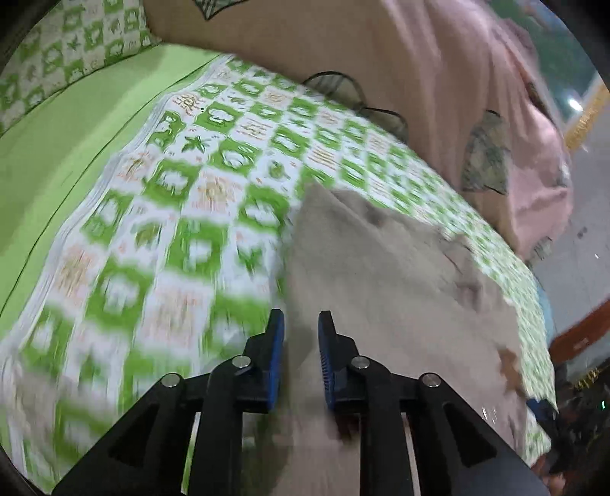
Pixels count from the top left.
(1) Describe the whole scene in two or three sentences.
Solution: A two-fingered black gripper reaches over a bed covered with a green and white checked, patterned sheet. A plain greyish-brown cloth lies spread out beneath the gripper. Behind it is a bulky pinkish-beige fabric item with patterned patches, and a grey floor shows at the right.
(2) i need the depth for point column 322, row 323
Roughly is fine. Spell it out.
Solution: eleven centimetres
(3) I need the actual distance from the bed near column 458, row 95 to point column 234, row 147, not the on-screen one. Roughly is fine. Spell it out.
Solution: thirty-eight centimetres
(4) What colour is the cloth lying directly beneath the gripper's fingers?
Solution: The cloth is greyish-brown.
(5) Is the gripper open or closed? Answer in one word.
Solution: Open
